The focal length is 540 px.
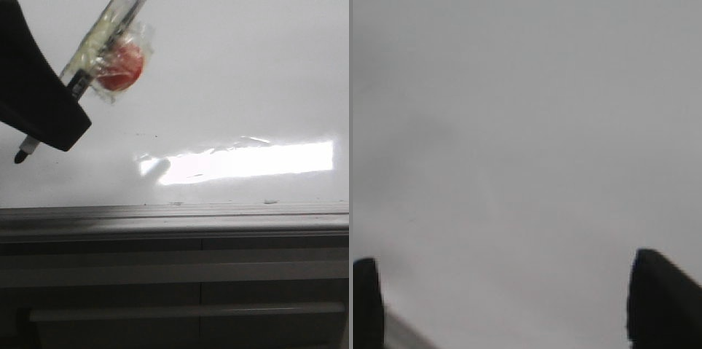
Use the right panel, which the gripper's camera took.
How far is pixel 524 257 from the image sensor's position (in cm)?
32.7

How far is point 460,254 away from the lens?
0.340 metres

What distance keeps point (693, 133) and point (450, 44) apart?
184mm

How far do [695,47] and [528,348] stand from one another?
0.207m

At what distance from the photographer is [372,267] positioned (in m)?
0.109

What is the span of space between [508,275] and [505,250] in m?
0.015

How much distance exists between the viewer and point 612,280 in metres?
0.310

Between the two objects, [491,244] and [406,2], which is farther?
[406,2]

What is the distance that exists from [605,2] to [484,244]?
18.1 centimetres

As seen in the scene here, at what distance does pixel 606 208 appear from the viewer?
322mm

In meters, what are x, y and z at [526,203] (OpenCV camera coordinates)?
(0.000, 0.018, 0.337)

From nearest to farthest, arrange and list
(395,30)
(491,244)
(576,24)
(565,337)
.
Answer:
(565,337), (491,244), (576,24), (395,30)

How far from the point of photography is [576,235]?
323mm

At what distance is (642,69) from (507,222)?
0.129 meters

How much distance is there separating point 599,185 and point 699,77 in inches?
3.51

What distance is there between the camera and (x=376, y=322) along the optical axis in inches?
4.18

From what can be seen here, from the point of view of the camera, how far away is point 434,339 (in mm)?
328

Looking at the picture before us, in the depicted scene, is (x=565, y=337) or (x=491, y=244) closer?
(x=565, y=337)

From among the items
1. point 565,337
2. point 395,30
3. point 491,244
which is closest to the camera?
point 565,337

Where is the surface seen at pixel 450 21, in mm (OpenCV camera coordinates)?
(-58, -115, 400)

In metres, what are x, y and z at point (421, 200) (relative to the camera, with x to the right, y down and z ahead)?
(-0.070, 0.017, 0.358)

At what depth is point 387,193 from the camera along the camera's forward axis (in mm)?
366
